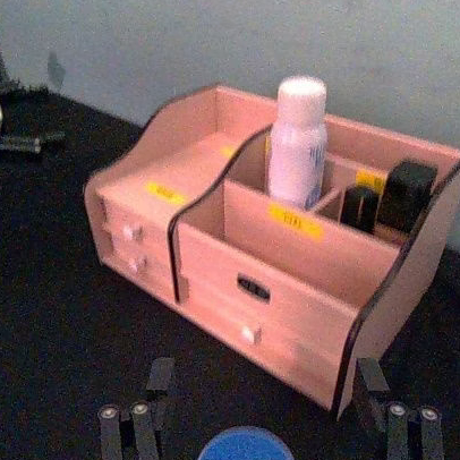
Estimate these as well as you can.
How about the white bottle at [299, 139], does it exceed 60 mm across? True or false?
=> false
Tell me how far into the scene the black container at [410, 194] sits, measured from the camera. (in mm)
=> 299 mm
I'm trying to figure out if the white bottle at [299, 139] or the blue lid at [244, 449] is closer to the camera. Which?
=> the blue lid
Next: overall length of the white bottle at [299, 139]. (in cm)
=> 9.9 cm
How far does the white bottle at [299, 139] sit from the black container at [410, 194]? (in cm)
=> 8.8 cm
